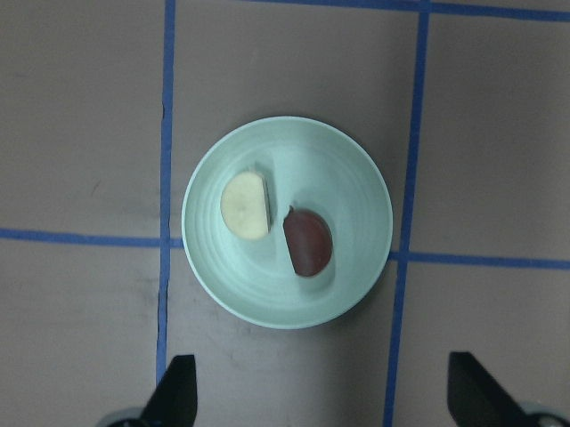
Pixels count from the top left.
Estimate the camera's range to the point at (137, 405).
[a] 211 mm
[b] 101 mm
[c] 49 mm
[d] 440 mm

d

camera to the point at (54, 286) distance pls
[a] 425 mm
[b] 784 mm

a

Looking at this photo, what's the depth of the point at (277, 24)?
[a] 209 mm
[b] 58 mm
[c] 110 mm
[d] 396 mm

d

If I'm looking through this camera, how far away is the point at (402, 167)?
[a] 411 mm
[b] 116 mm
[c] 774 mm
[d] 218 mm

a

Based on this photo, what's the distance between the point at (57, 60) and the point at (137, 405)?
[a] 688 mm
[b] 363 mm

b

